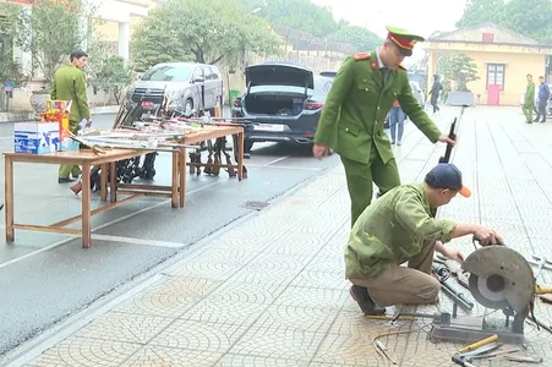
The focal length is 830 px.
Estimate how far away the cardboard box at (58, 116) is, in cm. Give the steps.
Opposite edges: (60, 100), (60, 140)
Physical size ~ 36.5 cm
Apparent size = 140 - 100 = 40 px
Depth = focal length * physical size / apparent size = 830 * 36.5 / 40 = 757.4 cm
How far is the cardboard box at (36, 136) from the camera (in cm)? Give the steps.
Opposite edges: (13, 138), (59, 138)
Physical size ~ 38.7 cm
Apparent size = 59 - 13 = 46 px
Depth = focal length * physical size / apparent size = 830 * 38.7 / 46 = 698.3 cm
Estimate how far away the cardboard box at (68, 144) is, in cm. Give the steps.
Opposite edges: (57, 145), (78, 143)
Physical size ~ 19.0 cm
Apparent size = sqrt((78 - 57)**2 + (145 - 143)**2) = 21 px
Depth = focal length * physical size / apparent size = 830 * 19.0 / 21 = 751.0 cm
